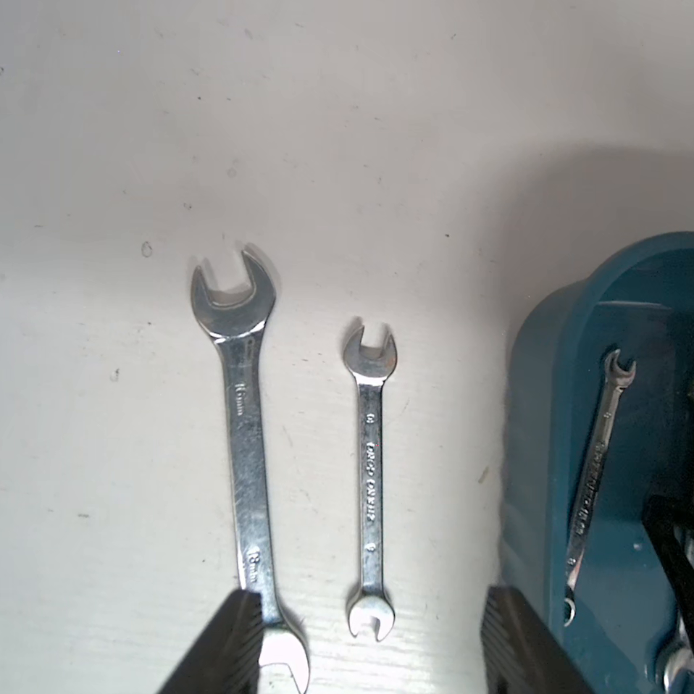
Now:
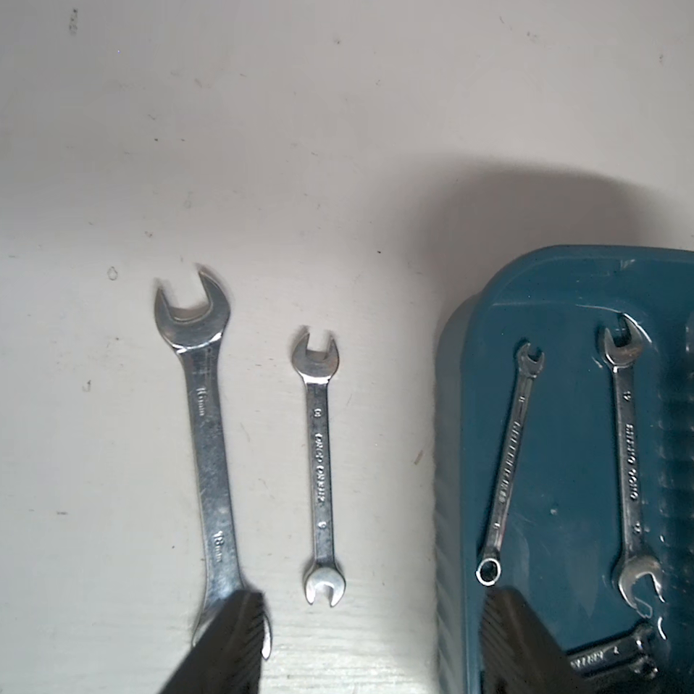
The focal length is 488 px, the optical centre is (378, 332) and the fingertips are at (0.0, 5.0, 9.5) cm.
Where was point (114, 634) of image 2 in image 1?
[135, 654]
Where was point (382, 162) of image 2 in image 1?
[456, 133]
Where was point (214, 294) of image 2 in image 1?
[257, 277]
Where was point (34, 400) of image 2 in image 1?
[56, 388]
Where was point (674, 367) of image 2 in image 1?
out of view
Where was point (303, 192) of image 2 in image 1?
[363, 163]
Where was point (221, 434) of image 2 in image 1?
[260, 437]
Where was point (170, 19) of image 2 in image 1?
out of view
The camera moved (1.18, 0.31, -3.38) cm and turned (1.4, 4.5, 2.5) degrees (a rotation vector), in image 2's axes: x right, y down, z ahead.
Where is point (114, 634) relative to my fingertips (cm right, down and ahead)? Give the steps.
In image 1: (135, 654)
Lens distortion: small
Without the rotation = (135, 654) rotated by (-1.4, -4.5, -2.5) degrees = (96, 698)
Shift in y = 698 - 634 = 64 px
Pixels from centre = 698 - 332 = 366 px
Depth = (focal length * move down - pixels from centre * move ahead) / shift = (488 * 0.31 - 366 * (-3.38)) / 64 = (151.28 - (-1237.08)) / 64 = 1388.36 / 64 = 21.7 cm
Right of the camera ≈ -11.8 cm
Down from the camera ≈ 12.6 cm
From the fingertips = (right, down, depth) - fingertips = (-11.8, 12.6, 21.7) - (0.0, 5.0, 9.5) = (-11.8, 7.6, 12.2) cm
Is that point where the fingertips would close? no
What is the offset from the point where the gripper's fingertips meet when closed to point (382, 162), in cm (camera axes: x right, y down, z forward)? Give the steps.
In image 1: (456, 133)
Lens distortion: small
Without the rotation = (456, 133) rotated by (-1.4, -4.5, -2.5) degrees = (408, 146)
Shift in x = 408 - 382 = 26 px
Pixels from centre = 408 - 378 = 30 px
Depth = (focal length * move right - pixels from centre * move ahead) / shift = (488 * 1.18 - 30 * (-3.38)) / 26 = (575.84 - (-101.4)) / 26 = 677.24 / 26 = 26.0 cm
Right of the camera ≈ 0.2 cm
Down from the camera ≈ -8.5 cm
From the fingertips = (right, down, depth) - fingertips = (0.2, -8.5, 26.0) - (0.0, 5.0, 9.5) = (0.2, -13.5, 16.5) cm
Is that point where the fingertips would close? no
